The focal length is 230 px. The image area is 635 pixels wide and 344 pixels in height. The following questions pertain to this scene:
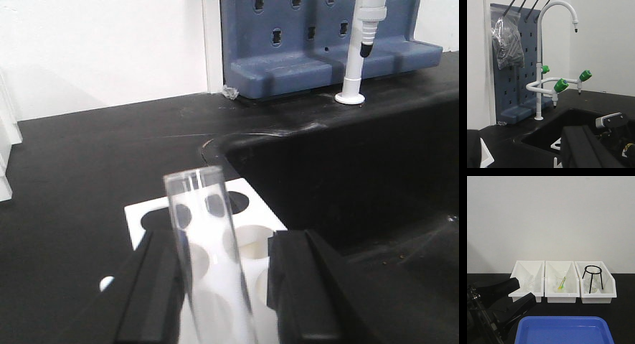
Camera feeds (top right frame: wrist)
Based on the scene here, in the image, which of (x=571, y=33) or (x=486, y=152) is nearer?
(x=486, y=152)

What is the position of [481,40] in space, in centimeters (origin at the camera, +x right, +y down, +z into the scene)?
(-29.4, -18.3, 93.5)

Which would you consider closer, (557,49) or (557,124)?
(557,124)

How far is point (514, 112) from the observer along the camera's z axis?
1.060 meters

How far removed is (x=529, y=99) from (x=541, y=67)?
26.7 centimetres

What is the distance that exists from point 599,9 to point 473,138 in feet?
5.276

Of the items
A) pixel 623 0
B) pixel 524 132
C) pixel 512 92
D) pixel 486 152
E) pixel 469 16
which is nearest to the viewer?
pixel 486 152

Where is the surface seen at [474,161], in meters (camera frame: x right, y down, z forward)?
(-0.035, 0.035, 0.100)

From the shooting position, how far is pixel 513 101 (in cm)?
113.4

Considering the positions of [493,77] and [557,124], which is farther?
[557,124]

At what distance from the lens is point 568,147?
0.351 feet

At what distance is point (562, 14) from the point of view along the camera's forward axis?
1581 mm

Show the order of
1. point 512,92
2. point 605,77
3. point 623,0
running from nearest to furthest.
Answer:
point 512,92 < point 623,0 < point 605,77

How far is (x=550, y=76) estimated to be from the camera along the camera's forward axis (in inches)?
60.33

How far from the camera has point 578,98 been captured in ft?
4.996

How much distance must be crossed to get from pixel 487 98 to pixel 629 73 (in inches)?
39.23

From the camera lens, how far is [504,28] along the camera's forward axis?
98.4 centimetres

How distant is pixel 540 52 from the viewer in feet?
3.448

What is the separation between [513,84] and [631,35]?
863 millimetres

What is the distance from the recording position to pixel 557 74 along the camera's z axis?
1613mm

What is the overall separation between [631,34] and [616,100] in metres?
0.438

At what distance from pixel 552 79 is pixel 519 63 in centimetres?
20.2

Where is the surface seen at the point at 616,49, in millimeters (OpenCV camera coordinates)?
(428, -231, 1589)
